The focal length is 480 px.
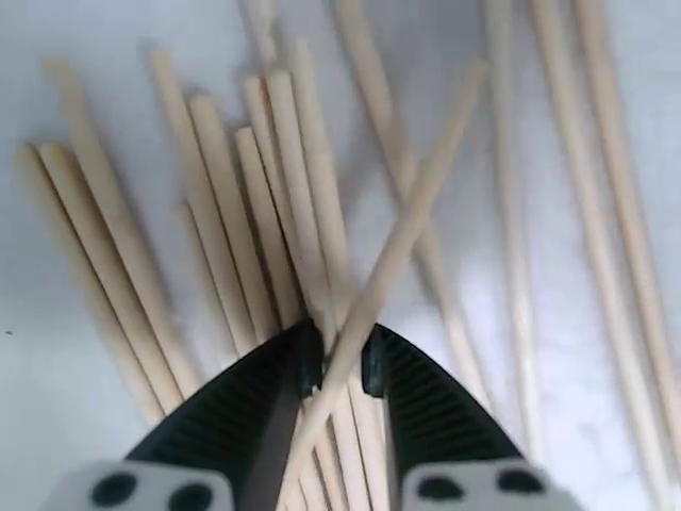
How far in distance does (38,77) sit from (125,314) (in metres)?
0.06

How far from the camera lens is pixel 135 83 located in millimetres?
111

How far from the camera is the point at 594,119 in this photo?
0.392ft

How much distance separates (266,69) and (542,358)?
110mm

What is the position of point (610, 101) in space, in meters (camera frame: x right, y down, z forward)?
(0.063, -0.037, 0.117)

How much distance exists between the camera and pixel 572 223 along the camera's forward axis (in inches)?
5.06

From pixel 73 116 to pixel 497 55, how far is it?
9.9cm

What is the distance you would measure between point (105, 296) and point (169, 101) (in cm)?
5.3

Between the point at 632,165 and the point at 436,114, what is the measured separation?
5.3cm

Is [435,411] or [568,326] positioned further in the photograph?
[568,326]

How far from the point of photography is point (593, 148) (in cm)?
12.2

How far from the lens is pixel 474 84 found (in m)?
0.12

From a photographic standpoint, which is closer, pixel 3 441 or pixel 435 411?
pixel 435 411

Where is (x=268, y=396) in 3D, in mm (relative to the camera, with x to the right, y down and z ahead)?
(-17, 30, 101)

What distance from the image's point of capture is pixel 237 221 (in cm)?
12.3

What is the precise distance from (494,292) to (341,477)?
2.77 inches

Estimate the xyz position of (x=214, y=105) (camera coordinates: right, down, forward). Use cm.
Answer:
(-3.2, -3.5, 11.3)

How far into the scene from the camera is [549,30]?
0.11 meters

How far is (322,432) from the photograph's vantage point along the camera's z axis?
0.447 feet

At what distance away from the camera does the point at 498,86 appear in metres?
0.12
